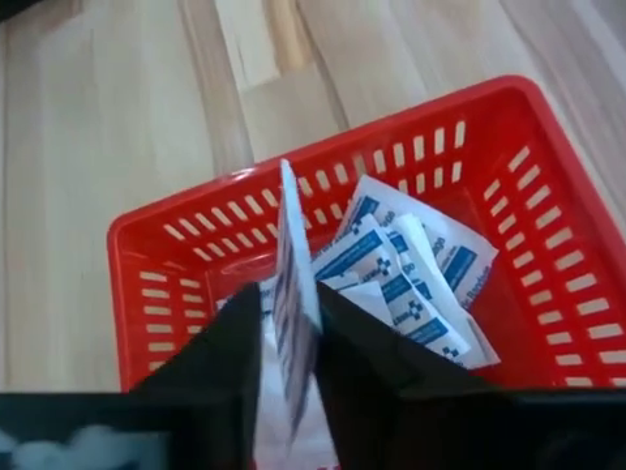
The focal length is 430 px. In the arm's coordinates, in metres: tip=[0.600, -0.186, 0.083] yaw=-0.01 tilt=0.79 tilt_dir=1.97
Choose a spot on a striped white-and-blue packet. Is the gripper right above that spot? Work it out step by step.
Striped white-and-blue packet: pixel (360, 253)
Where the gripper would land: (346, 336)
Error right in the picture ~ 0.013 m
Error up in the picture ~ 0.024 m
Picture right, in the arm's axes = (cos(yaw), sin(yaw)) = (cos(-0.01), sin(-0.01)) = (1.000, -0.010)
Picture up, in the arm's axes = (-sin(yaw), cos(yaw)) = (0.010, 1.000)
Move = error right * picture right + error up * picture up = 0.013 * (1.000, -0.010) + 0.024 * (0.010, 1.000) = (0.013, 0.024) m
Target = tip + move = (0.600, -0.186) + (0.013, 0.024) = (0.613, -0.162) m
Distance to move = sqrt(0.013**2 + 0.024**2) = 0.027 m
Lined up (within 0.02 m)? 0.027 >= 0.02, so no
